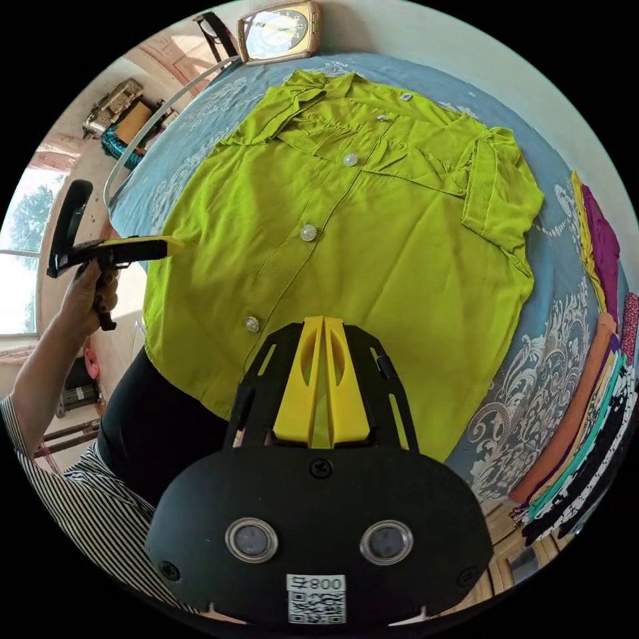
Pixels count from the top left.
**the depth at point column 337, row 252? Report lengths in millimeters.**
Maybe 256 mm.

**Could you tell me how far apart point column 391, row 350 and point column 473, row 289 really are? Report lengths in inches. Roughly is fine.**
Roughly 6 in in a straight line.

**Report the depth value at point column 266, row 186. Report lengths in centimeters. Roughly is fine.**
About 27 cm.

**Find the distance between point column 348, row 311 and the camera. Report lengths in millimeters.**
Its depth is about 254 mm.

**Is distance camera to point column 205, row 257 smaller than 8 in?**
No

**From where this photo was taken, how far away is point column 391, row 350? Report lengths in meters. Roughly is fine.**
Its depth is about 0.24 m.

